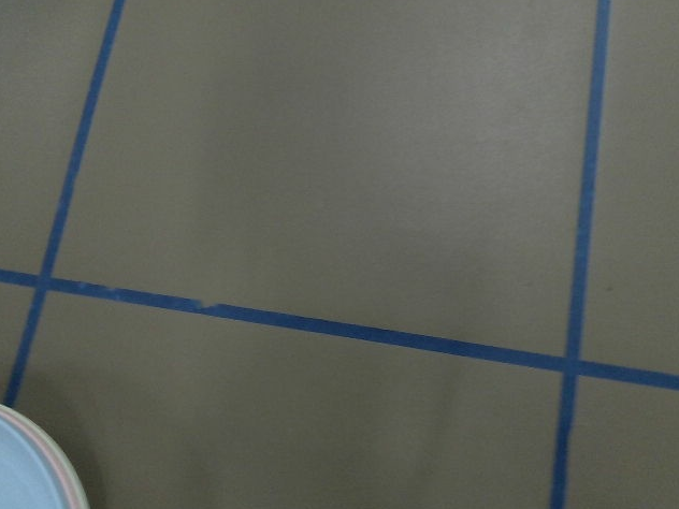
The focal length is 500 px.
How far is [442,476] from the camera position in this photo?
12.95 inches

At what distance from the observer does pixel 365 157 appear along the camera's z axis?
0.380m

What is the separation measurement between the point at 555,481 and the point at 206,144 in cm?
34.7

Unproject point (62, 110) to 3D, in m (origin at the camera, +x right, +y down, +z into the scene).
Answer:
(-0.229, -0.120, 0.411)

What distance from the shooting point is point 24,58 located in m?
0.425

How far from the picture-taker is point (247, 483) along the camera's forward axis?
339 millimetres

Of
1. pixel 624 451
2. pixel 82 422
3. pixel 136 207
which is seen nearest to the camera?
pixel 624 451

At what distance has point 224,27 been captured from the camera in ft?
1.358

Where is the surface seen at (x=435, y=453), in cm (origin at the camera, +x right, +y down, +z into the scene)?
(6.4, 13.3, 33.2)

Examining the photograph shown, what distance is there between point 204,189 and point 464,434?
260mm

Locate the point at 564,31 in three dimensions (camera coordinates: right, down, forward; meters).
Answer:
(0.177, -0.175, 0.388)

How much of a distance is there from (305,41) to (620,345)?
329mm

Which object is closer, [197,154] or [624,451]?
[624,451]

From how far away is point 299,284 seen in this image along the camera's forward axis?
0.364 metres

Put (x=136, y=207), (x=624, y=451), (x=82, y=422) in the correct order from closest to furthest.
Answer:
(x=624, y=451) → (x=82, y=422) → (x=136, y=207)

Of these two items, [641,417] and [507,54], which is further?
[507,54]

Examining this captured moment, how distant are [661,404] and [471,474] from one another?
134 mm

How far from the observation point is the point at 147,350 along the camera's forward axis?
0.362 metres

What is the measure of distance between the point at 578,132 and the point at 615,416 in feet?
0.665

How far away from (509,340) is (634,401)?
88 millimetres

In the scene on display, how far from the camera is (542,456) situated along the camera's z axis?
32.6 cm

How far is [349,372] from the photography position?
34.8 cm

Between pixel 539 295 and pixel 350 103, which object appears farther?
pixel 350 103
